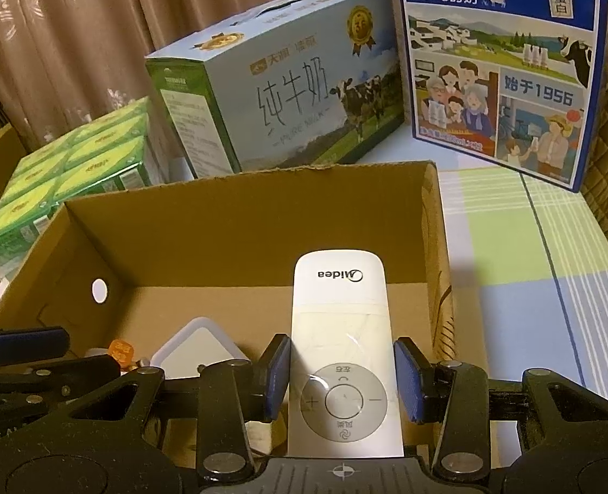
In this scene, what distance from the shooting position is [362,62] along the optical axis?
429 millimetres

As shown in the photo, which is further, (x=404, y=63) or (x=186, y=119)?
(x=404, y=63)

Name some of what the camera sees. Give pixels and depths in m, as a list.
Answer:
- open cardboard box (246, 194): 0.298 m
- white Midea remote (339, 308): 0.151 m
- checked tablecloth (534, 264): 0.327 m
- white square night light (197, 351): 0.291 m

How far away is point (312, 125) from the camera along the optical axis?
1.359ft

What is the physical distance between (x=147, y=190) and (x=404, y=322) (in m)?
0.23

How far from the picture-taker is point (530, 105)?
1.153 ft

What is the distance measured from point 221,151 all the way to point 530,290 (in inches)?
12.09

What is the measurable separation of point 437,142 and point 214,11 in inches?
40.75

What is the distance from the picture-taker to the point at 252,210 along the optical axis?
12.14 inches

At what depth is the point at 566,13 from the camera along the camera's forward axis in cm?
26.0

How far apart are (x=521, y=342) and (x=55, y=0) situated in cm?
169.5

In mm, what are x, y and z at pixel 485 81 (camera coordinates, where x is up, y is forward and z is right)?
(177, 374, 188)

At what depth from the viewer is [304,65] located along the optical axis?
1.223 ft

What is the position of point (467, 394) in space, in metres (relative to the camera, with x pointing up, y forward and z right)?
(-0.031, 0.076, 0.034)

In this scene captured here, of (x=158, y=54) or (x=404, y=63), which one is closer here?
(x=158, y=54)

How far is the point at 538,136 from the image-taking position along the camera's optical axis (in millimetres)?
367

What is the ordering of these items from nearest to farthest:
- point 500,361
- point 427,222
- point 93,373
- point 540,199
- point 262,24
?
point 93,373, point 427,222, point 500,361, point 262,24, point 540,199

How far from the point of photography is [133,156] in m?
0.44
